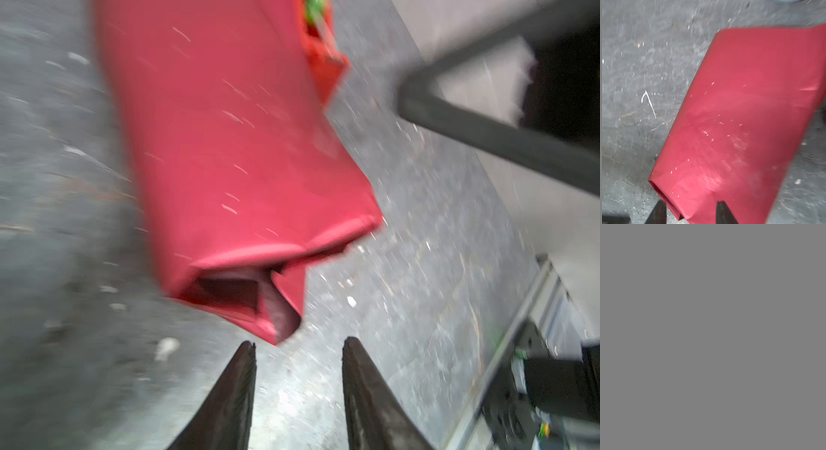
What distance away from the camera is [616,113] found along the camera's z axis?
0.34m

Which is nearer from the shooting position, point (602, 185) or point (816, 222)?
point (816, 222)

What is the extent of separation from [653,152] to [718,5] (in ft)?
0.99

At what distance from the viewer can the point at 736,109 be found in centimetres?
17.6

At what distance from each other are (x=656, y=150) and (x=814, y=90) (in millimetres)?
250

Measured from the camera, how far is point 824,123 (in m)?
0.22

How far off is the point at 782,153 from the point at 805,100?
0.05 meters

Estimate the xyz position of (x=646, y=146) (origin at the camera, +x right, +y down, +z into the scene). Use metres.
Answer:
(-0.133, 0.064, 0.293)

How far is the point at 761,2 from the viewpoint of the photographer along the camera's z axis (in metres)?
0.30

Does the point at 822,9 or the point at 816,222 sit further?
the point at 822,9

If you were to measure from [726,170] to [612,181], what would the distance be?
0.875 feet

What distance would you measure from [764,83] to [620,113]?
1.027ft

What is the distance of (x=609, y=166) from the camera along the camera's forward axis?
1.006 feet

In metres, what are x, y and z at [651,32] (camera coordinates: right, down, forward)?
(-0.155, -0.181, 0.376)

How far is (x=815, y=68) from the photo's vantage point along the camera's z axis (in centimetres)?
15.9

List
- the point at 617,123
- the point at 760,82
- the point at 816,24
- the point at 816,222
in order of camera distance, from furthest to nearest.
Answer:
1. the point at 617,123
2. the point at 816,24
3. the point at 816,222
4. the point at 760,82

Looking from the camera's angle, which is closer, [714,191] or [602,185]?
[714,191]

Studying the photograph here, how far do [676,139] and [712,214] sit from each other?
0.08m

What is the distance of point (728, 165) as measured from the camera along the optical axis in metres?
0.16

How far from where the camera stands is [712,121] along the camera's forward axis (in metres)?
0.18

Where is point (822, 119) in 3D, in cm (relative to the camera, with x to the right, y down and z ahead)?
(13.6, 1.0, 22.5)

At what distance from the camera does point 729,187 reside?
154 mm

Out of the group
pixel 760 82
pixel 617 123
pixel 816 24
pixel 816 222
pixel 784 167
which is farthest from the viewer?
pixel 617 123
